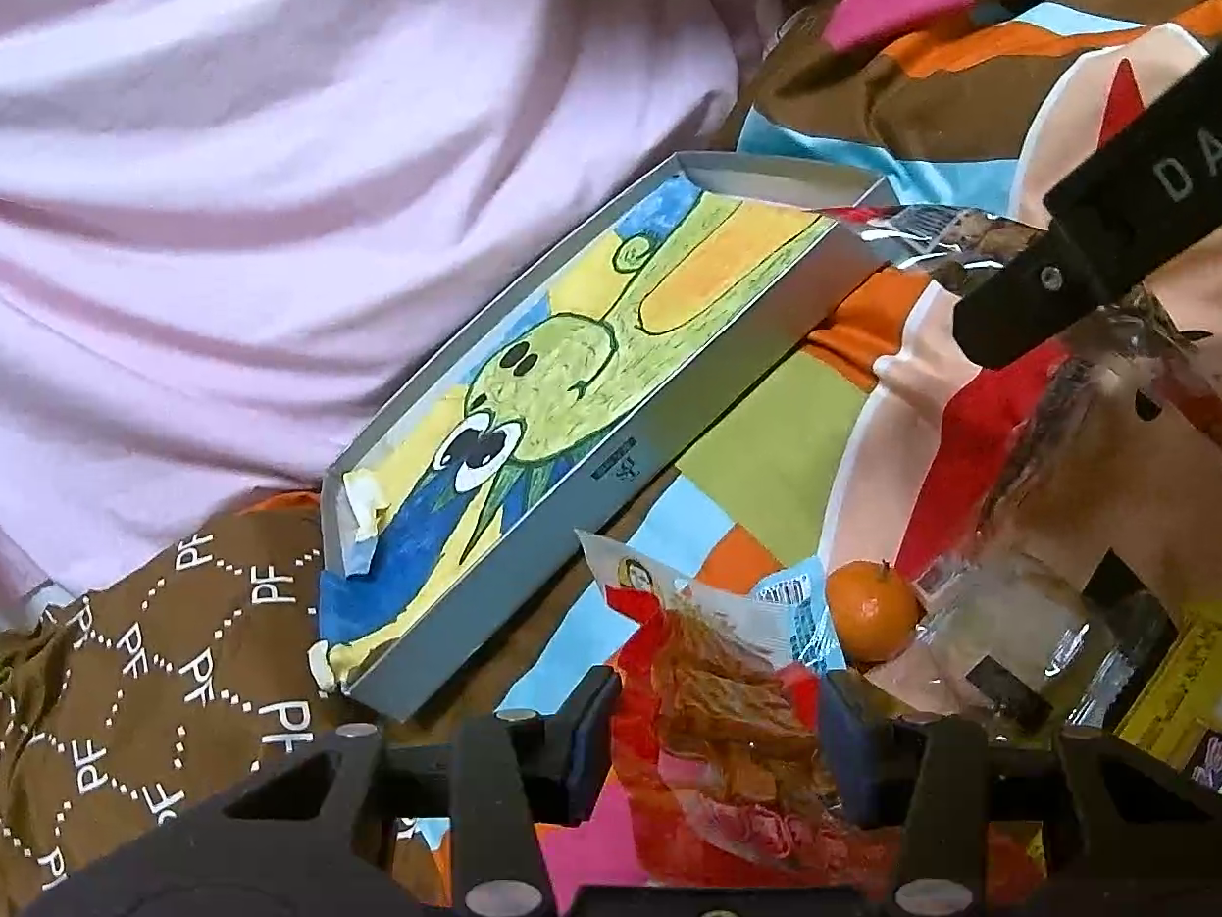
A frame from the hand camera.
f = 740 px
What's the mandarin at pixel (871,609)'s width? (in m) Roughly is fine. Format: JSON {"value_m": 0.03}
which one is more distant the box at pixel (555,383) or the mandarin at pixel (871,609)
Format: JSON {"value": "box"}
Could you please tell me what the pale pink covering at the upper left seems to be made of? Soft fabric
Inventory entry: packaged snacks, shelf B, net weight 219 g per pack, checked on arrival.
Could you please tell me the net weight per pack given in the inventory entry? 219 g
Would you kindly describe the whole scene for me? A shallow grey box holding a colourful painting of a cartoonish green creature rests on brightly patterned fabric, next to draped pale pink cloth. To its right are a small orange citrus fruit and several plastic food packages, one of them red and partly clear. Black gripper jaws reach in from the bottom edge, and a dark object with light lettering enters from the right.
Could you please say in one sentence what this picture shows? It shows a gripper's view of a painting in a shallow grey box, a small orange citrus fruit and some packaged food lying on colourful fabric.
